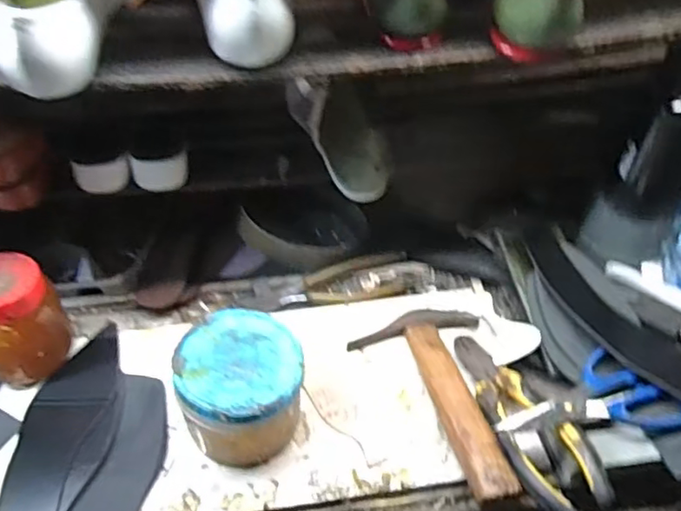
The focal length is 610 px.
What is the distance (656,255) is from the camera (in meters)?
0.660

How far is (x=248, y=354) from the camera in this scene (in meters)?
0.487

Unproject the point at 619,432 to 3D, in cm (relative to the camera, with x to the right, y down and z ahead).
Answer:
(22.9, 14.8, 52.4)

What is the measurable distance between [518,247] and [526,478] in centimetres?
23.5

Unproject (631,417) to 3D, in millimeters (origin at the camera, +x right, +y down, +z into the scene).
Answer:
(235, 133, 516)

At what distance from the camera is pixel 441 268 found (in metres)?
0.678

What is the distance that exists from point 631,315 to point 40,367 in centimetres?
56.3

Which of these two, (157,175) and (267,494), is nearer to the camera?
(267,494)

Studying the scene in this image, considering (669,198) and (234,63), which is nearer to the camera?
(234,63)

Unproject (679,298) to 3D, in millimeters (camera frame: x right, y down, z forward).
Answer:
(333, 44, 634)

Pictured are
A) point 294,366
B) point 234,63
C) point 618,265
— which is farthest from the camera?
point 618,265

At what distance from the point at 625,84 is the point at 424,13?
0.384 m

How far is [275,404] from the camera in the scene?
1.495 ft

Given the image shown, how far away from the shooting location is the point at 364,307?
0.641 m

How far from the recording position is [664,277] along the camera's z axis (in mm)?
658

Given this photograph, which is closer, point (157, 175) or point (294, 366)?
point (294, 366)

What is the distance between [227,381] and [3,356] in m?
0.219

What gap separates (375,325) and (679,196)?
1.044 feet

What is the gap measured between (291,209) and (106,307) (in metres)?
0.237

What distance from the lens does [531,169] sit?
0.790m

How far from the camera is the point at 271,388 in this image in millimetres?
464

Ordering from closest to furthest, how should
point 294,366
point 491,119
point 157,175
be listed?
1. point 294,366
2. point 157,175
3. point 491,119

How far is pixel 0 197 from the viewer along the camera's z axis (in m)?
0.546
